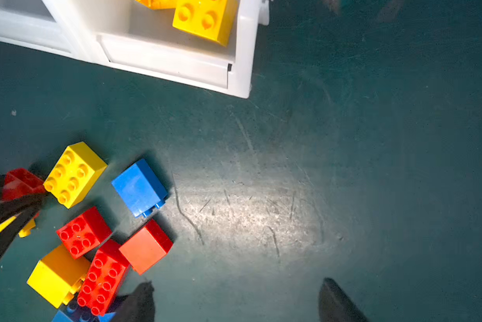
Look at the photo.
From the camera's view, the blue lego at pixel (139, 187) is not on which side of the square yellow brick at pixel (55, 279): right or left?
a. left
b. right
a
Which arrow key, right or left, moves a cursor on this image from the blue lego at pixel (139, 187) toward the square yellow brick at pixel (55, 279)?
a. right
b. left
b
